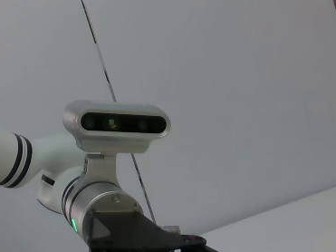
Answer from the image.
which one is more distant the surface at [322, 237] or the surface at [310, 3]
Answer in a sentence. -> The surface at [310, 3] is farther.
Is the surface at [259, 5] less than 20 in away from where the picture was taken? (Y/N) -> N.
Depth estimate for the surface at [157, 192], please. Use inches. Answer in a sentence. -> Its depth is about 38 in.
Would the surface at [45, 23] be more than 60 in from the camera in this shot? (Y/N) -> N.
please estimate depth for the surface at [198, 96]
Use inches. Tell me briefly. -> Estimated at 37 in.
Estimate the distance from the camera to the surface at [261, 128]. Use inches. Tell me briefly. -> 38 in from the camera.
